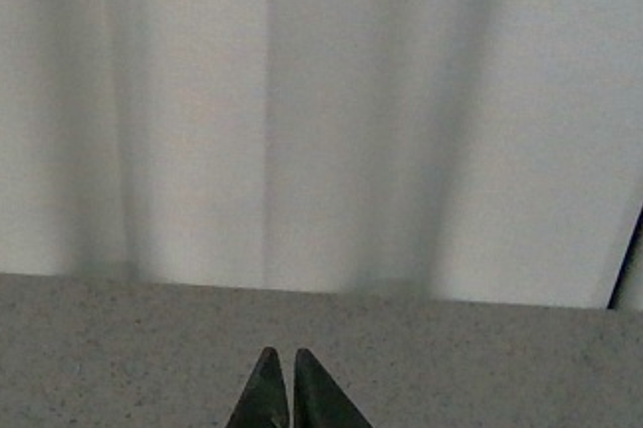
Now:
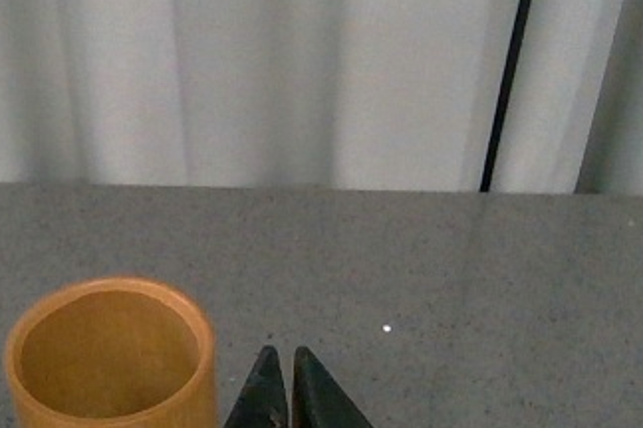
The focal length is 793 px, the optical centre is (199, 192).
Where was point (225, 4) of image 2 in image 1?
[328, 84]
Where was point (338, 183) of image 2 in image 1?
[442, 291]
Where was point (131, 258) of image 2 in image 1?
[201, 393]
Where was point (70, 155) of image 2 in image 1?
[119, 242]
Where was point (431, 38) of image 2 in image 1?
[583, 134]
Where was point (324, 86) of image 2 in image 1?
[437, 180]
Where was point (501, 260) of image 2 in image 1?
out of view
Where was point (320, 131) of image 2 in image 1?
[425, 230]
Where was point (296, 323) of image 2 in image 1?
out of view
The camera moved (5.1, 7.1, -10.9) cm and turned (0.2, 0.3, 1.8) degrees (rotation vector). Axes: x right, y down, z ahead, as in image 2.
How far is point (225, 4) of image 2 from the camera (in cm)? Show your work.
In image 1: (328, 84)
Lens distortion: small
Without the rotation = (328, 84) rotated by (-0.2, -0.3, -1.8) degrees = (320, 83)
Shift in x = 320 - 225 = 95 px
Pixels from centre = 320 - 199 = 121 px
Depth = (focal length * move right - pixels from centre * move ahead) / shift = (793 * 5.1 - 121 * (-10.9)) / 95 = (4044.3 - (-1318.9)) / 95 = 5363.2 / 95 = 56.5 cm
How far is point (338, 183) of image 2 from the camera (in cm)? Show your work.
In image 1: (442, 291)
Lens distortion: small
Without the rotation = (442, 291) rotated by (-0.2, -0.3, -1.8) degrees = (441, 286)
Shift in x = 441 - 338 = 103 px
Pixels from centre = 441 - 199 = 242 px
Depth = (focal length * move right - pixels from centre * move ahead) / shift = (793 * 5.1 - 242 * (-10.9)) / 103 = (4044.3 - (-2637.8)) / 103 = 6682.1 / 103 = 64.9 cm
